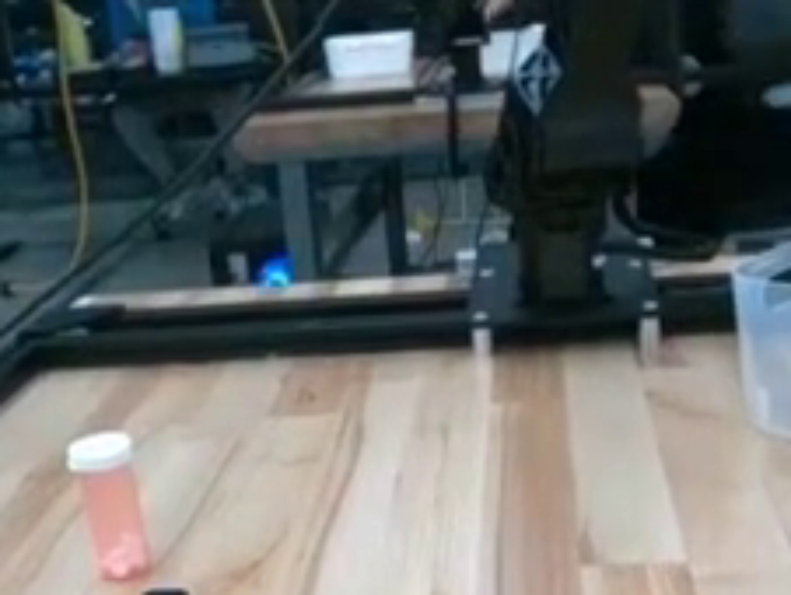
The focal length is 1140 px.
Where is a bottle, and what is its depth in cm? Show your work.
Pixel: (103, 456)
Edge pixels: (96, 434), (120, 579)
Size in the image = √((120 − 96)² + (579 − 434)²) = 147 px
Real size ≈ 6.6 cm
Depth = focal length × real size ÷ size in the image = 1140 × 6.6 ÷ 147 = 51.2 cm
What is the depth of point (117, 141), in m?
3.604
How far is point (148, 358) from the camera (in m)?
0.774
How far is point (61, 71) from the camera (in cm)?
336.6
